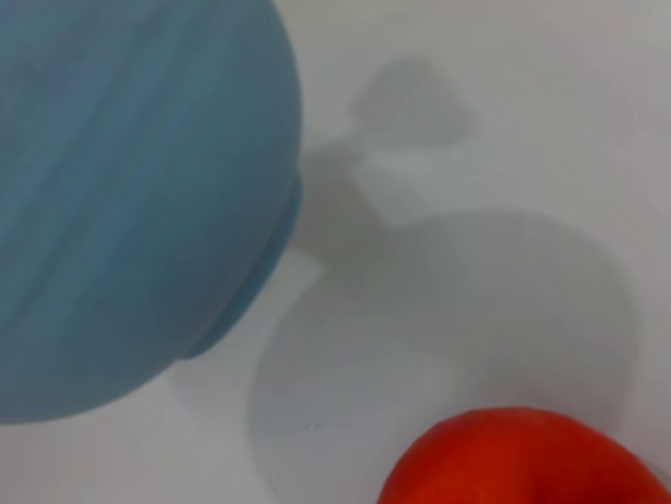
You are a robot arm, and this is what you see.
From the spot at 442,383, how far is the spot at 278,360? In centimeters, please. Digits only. 7.2
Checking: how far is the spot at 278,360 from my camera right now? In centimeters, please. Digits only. 26.9
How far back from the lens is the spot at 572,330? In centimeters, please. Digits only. 22.4
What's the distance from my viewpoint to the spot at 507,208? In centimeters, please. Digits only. 27.4
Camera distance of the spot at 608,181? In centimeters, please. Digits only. 26.2
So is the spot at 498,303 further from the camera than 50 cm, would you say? nope
